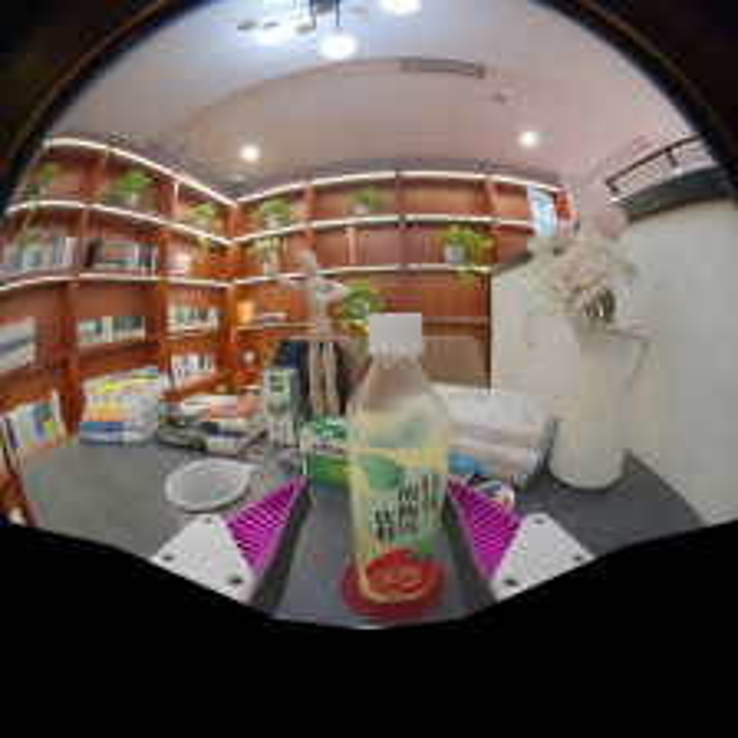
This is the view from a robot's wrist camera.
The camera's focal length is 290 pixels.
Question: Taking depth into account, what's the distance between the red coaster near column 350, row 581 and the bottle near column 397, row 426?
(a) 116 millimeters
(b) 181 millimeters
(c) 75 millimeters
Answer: (b) 181 millimeters

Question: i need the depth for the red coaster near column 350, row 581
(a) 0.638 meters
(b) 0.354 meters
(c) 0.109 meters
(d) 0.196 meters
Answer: (d) 0.196 meters

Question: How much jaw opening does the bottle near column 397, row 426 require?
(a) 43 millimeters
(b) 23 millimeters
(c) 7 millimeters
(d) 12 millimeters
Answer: (a) 43 millimeters

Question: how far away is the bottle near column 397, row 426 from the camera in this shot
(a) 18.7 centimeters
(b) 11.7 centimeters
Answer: (b) 11.7 centimeters

